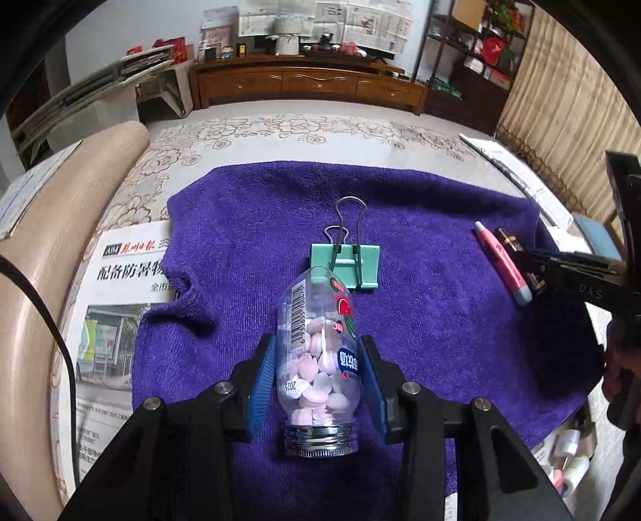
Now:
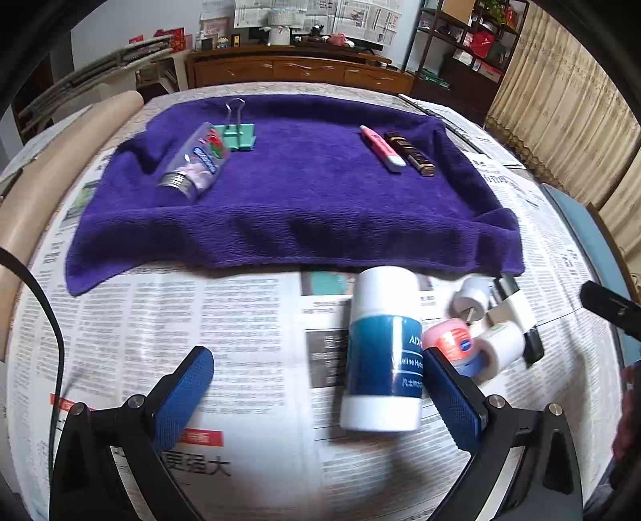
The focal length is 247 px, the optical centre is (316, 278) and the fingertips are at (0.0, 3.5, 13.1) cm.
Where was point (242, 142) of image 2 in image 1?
[365, 278]
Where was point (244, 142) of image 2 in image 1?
[368, 278]
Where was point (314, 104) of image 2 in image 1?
[429, 190]
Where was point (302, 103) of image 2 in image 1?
[415, 188]
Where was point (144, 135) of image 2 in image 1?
[194, 294]
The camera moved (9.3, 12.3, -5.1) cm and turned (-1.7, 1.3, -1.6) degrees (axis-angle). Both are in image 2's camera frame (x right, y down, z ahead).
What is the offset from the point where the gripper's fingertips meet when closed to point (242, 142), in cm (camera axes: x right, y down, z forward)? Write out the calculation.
Match in image 1: (365, 278)
Lens distortion: too large to triangulate
Depth ≈ 19.6 cm
Right of the camera ≈ -6.8 cm
Down from the camera ≈ -12.6 cm
Offset = (right, down, depth) - fingertips = (-6.8, -12.6, 19.6) - (0.0, 3.5, 13.1) = (-6.8, -16.1, 6.5) cm
Between the fingers? no
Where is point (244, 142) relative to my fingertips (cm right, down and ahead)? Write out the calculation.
Match in image 1: (368, 278)
Lens distortion: too large to triangulate
Depth ≈ 19.6 cm
Right of the camera ≈ -6.6 cm
Down from the camera ≈ -12.6 cm
Offset = (right, down, depth) - fingertips = (-6.6, -12.6, 19.6) - (0.0, 3.5, 13.1) = (-6.6, -16.1, 6.5) cm
Between the fingers? no
